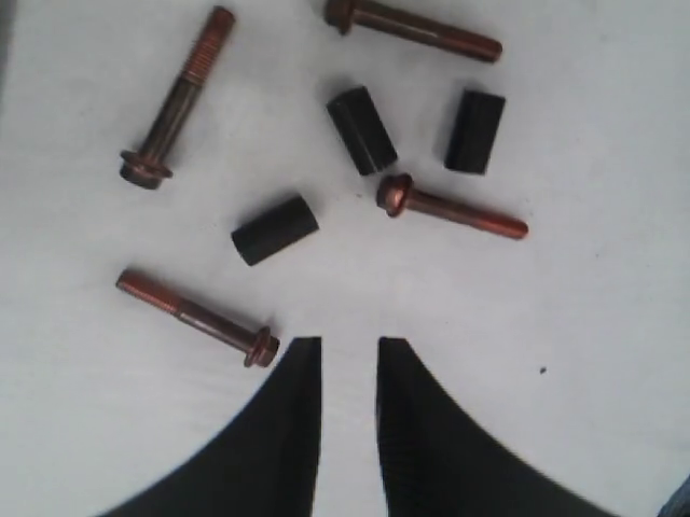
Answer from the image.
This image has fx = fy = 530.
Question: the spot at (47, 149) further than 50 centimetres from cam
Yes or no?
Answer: no

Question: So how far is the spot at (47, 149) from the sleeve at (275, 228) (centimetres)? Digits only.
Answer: 9.7

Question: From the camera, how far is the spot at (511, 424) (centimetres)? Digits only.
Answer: 29.2

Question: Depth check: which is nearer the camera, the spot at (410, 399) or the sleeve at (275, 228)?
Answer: spot at (410, 399)

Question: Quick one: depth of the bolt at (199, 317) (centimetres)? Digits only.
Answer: 24.0

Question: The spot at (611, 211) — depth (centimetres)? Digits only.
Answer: 27.4

